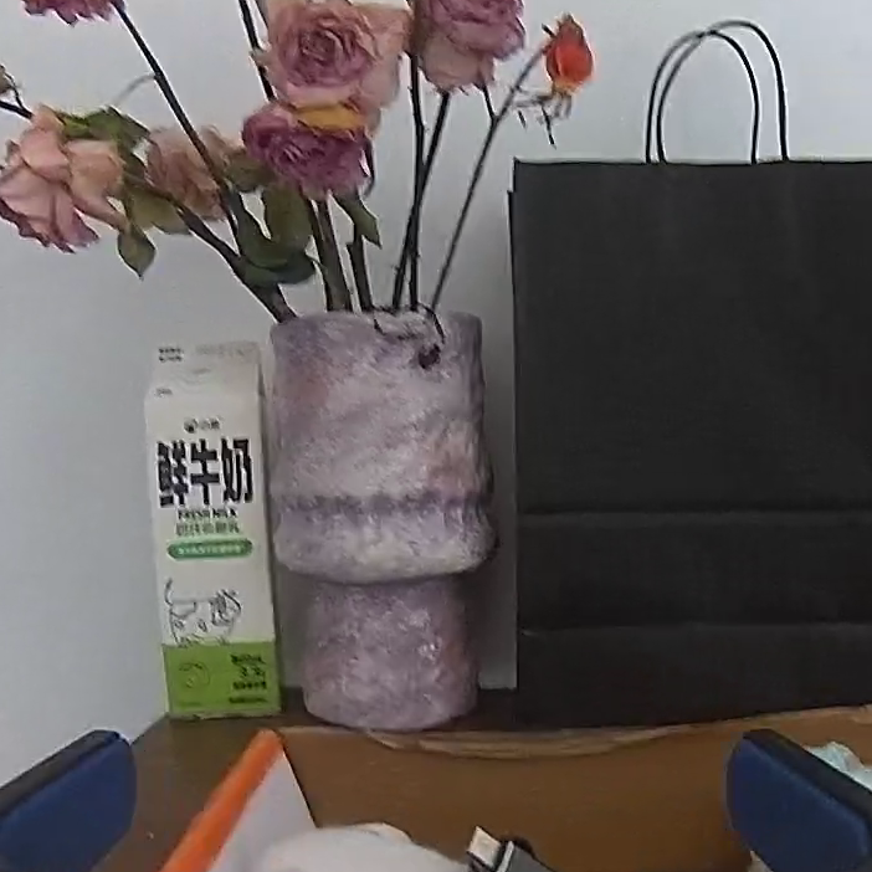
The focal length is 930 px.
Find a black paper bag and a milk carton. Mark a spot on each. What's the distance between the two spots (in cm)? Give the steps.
Black paper bag: pixel (735, 342), depth ≈ 49.3 cm
Milk carton: pixel (204, 404), depth ≈ 55.3 cm
Offset in the image plane ≈ 31.0 cm
Depth offset = 55.3 - 49.3 = 6.0 cm
Total distance = √(offset in the image plane² + depth offset²) = √(31.0² + 6.0²) = 31.6 cm
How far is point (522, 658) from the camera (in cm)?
51.8
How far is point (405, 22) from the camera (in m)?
0.42
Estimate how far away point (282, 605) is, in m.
0.59
